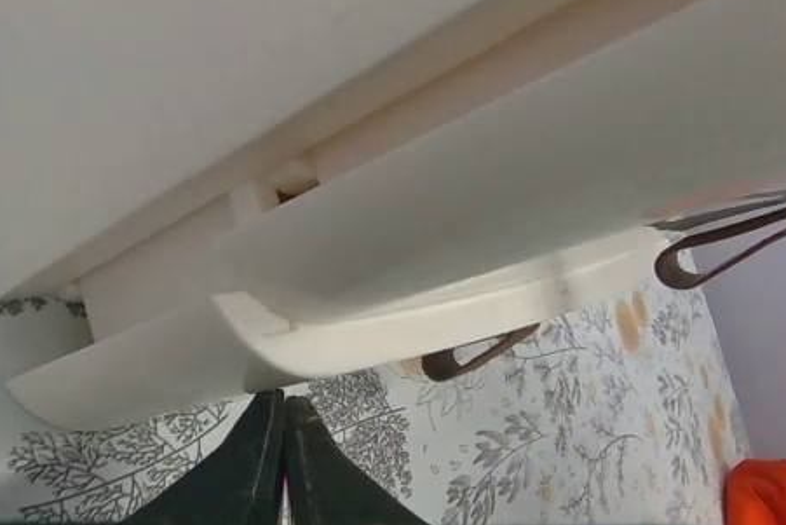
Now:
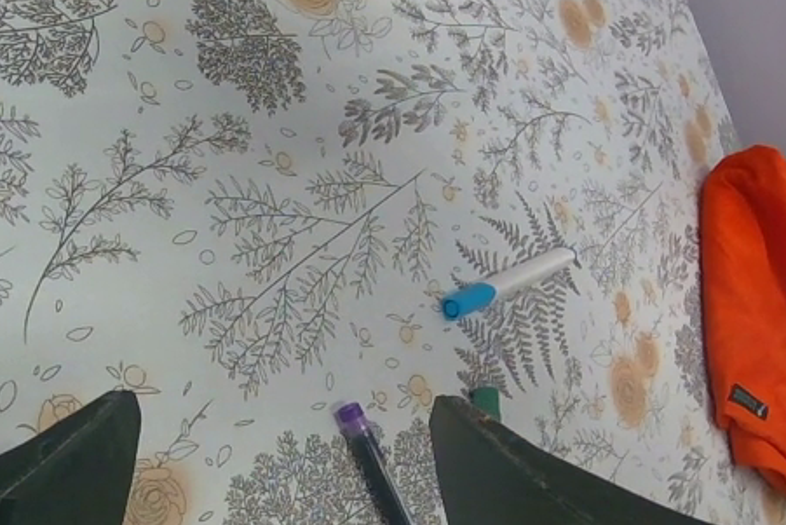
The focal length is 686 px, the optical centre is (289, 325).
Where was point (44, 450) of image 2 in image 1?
on the gripper
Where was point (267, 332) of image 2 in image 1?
out of view
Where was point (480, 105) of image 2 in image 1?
[560, 449]
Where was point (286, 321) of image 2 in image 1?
out of view
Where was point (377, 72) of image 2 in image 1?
[475, 435]
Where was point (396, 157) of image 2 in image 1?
out of view
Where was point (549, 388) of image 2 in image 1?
out of view
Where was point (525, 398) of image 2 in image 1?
out of view
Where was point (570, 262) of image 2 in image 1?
out of view
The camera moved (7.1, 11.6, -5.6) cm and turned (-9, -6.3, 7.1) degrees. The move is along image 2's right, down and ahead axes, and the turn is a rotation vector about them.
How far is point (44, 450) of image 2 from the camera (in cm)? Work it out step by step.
Match in image 1: it moves with the camera, so can't triangulate
Depth by eye ≈ 10.6 cm
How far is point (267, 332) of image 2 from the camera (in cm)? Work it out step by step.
Match in image 1: out of view, so can't triangulate
Depth by eye ≈ 27.0 cm
